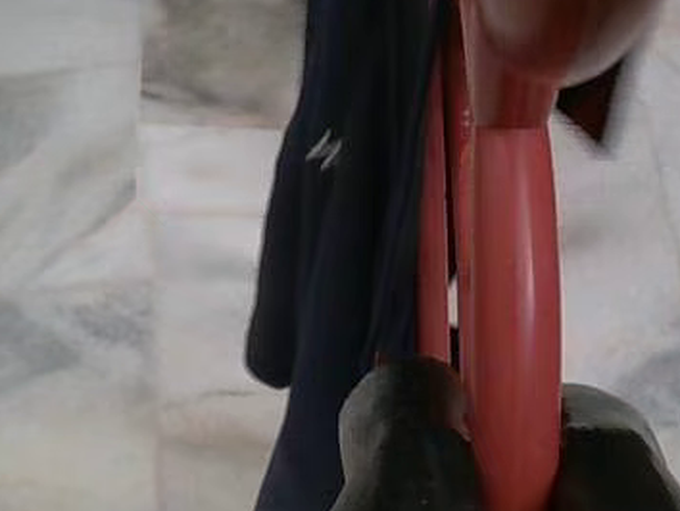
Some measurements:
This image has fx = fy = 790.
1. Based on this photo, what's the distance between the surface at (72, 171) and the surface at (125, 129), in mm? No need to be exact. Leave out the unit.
81
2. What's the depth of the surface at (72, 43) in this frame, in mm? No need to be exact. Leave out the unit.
1063
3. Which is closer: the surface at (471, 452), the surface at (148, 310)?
surface at (471, 452)
